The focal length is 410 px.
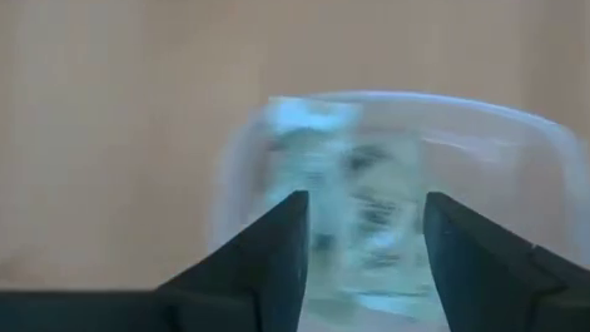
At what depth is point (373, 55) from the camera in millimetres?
194

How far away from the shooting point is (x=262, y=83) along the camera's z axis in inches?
7.29

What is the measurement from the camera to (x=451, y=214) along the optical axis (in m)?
0.087

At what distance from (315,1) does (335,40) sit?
0.021 metres

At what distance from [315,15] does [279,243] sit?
0.477 feet

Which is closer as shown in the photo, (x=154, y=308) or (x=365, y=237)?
(x=154, y=308)

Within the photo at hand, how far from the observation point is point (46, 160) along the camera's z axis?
0.170 metres

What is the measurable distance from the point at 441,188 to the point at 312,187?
71mm

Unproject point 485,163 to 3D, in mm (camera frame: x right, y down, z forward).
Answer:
(97, -1, 201)

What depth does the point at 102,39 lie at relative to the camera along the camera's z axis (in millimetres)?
175

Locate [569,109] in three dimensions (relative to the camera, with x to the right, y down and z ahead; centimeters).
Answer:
(15.1, -3.1, 21.1)

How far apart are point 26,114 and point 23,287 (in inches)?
2.64

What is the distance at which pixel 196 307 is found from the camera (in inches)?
1.42

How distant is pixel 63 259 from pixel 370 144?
13.4 centimetres

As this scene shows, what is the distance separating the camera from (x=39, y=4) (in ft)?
0.565

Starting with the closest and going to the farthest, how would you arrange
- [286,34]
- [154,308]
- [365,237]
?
[154,308]
[365,237]
[286,34]

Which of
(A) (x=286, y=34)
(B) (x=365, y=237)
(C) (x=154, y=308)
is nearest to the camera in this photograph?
(C) (x=154, y=308)

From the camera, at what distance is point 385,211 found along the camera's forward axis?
0.559 feet

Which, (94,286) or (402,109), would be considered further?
(402,109)

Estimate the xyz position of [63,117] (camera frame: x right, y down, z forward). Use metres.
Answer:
(-0.093, -0.020, 0.171)

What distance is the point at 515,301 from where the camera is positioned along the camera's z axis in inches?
2.46

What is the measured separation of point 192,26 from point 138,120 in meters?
0.047
